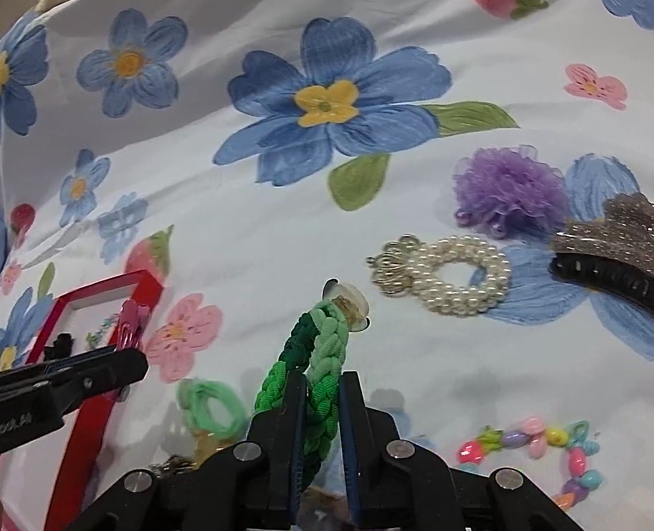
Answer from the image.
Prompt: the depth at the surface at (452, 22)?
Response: 0.346m

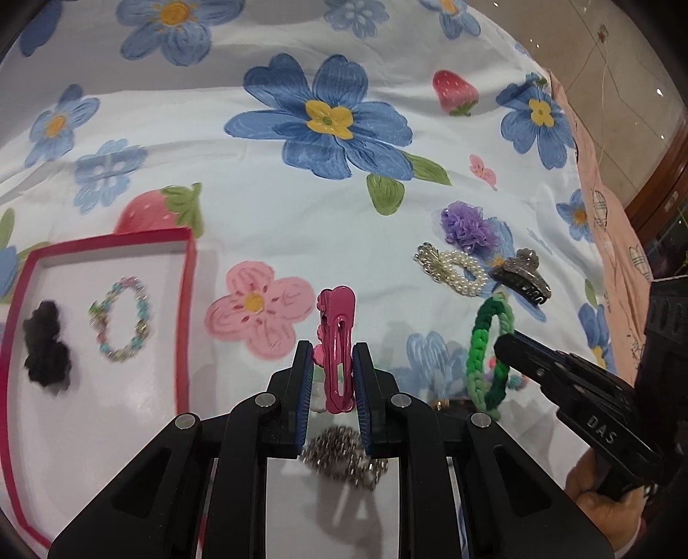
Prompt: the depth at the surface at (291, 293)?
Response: 0.207m

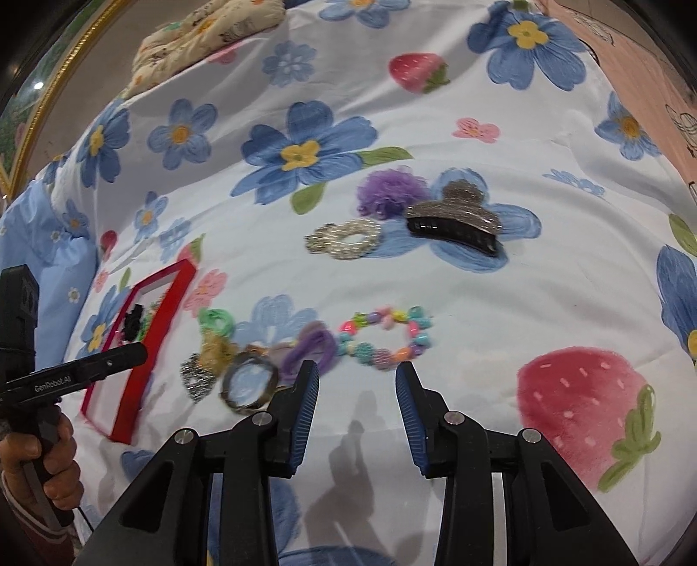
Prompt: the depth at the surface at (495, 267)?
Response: 0.193m

